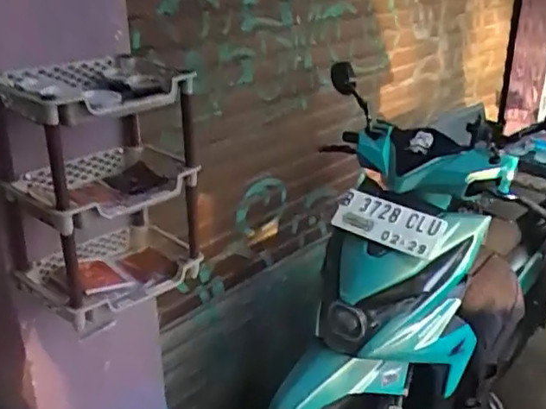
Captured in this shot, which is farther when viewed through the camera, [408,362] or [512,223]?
[512,223]

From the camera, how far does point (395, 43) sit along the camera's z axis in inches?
67.19

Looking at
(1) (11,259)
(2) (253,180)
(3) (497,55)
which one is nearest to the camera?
(1) (11,259)

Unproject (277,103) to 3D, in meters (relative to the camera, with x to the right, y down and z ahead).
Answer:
(0.011, -0.239, 1.429)

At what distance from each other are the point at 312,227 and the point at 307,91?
35.9 centimetres

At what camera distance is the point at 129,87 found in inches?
34.07

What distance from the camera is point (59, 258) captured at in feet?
3.048

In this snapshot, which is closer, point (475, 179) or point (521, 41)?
point (475, 179)

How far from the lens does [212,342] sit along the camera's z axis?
1.593m

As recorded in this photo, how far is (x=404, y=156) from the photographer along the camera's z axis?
1315 millimetres

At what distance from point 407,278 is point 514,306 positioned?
37.7 centimetres

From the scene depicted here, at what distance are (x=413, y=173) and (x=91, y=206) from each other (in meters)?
0.686

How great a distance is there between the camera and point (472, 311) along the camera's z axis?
59.05 inches

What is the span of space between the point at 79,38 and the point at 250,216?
2.443 feet

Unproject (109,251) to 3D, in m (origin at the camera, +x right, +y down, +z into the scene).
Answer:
(-0.271, 0.078, 1.019)

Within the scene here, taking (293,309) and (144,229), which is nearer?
(144,229)

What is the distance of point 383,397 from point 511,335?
38.7 centimetres

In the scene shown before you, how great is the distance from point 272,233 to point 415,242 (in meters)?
0.436

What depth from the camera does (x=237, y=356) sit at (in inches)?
62.03

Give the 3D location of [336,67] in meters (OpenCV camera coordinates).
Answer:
(0.143, -0.309, 1.361)

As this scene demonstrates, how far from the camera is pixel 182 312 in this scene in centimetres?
160.7

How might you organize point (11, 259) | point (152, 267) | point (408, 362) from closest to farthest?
point (11, 259) → point (152, 267) → point (408, 362)

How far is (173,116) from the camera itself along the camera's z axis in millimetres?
889
